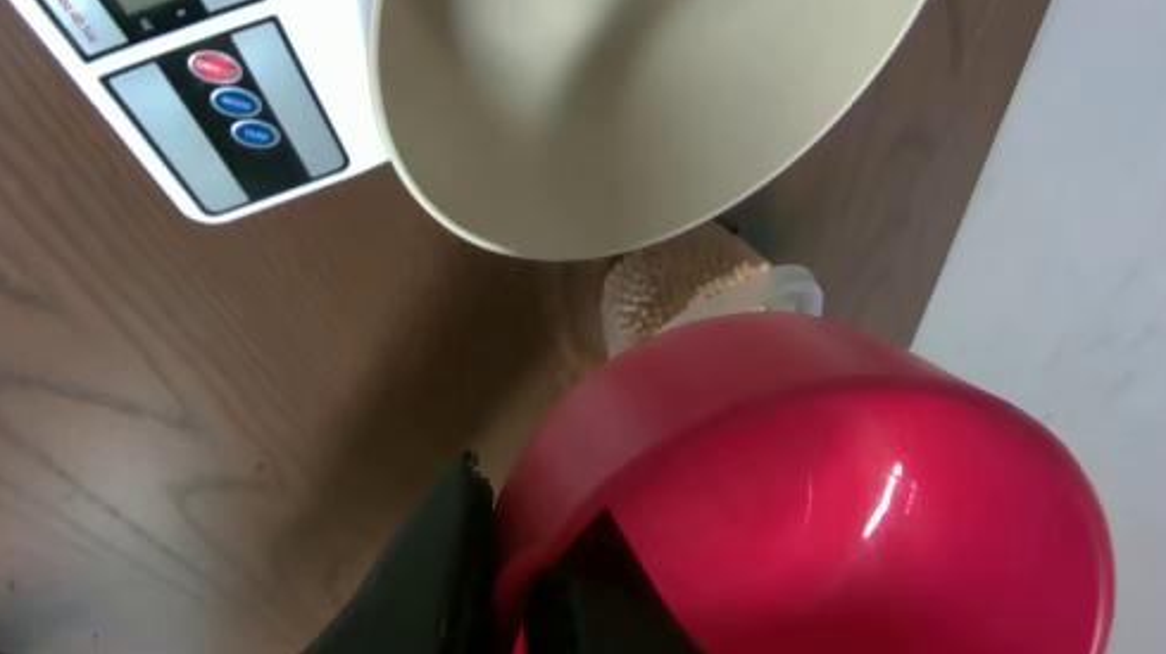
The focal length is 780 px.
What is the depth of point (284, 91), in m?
0.252
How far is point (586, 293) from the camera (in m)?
0.452
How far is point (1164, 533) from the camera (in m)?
0.574
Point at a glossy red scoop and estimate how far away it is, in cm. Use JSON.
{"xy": [855, 512], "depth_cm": 10.9}
